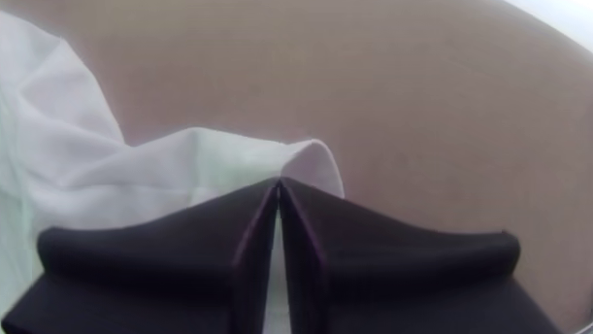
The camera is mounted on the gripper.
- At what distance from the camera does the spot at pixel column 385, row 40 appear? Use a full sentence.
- The range from the camera to the spot at pixel column 385, row 40 is 14.7cm.
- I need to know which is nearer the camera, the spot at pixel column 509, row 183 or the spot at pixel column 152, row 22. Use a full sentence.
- The spot at pixel column 509, row 183 and the spot at pixel column 152, row 22 differ in depth, and the closer of them is the spot at pixel column 509, row 183.
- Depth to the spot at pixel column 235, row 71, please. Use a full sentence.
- Seen from the camera, the spot at pixel column 235, row 71 lies at a depth of 15.9cm.
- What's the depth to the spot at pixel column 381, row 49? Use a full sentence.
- The depth at the spot at pixel column 381, row 49 is 14.7cm.
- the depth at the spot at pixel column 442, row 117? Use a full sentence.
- The spot at pixel column 442, row 117 appears at a camera distance of 14.0cm.
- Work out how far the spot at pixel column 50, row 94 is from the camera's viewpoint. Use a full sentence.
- From the viewpoint of this photo, the spot at pixel column 50, row 94 is 15.1cm away.
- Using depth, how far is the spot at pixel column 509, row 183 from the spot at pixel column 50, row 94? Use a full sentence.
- Measured in 3D, the distance from the spot at pixel column 509, row 183 to the spot at pixel column 50, row 94 is 24.4cm.
